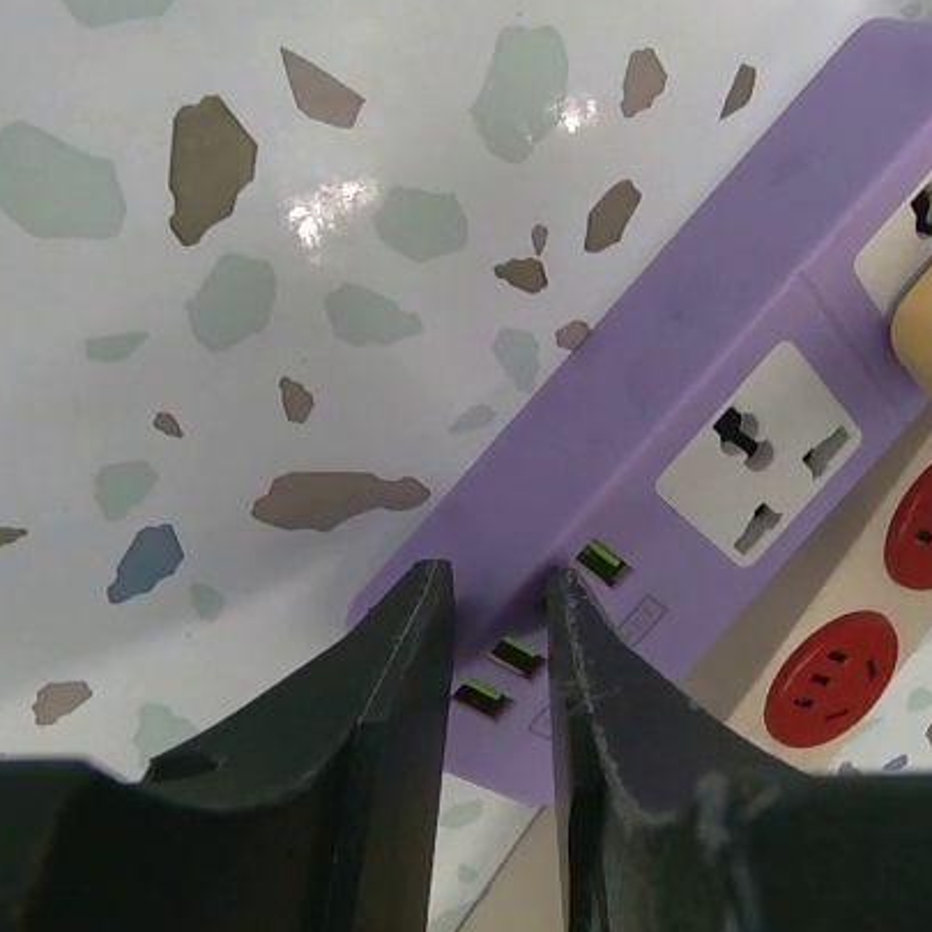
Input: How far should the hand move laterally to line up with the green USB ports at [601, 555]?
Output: right: 1.7 cm
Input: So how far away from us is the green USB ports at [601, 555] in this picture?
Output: 15.0 cm
